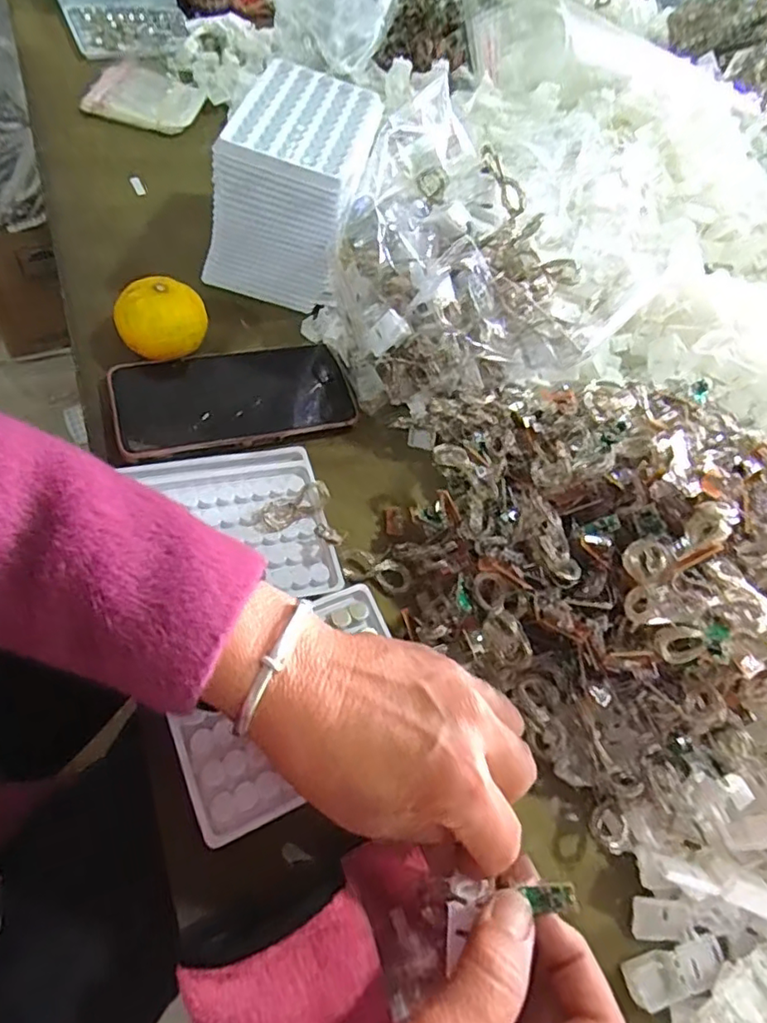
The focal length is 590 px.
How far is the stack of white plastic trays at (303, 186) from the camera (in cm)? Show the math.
Endpoints: (317, 71), (244, 297)
True size: about 18.6 cm
Apparent size = sqrt((317 - 244)^2 + (297 - 71)^2) = 237 px
Depth = focal length * true size / apparent size = 590 * 18.6 / 237 = 46.3 cm
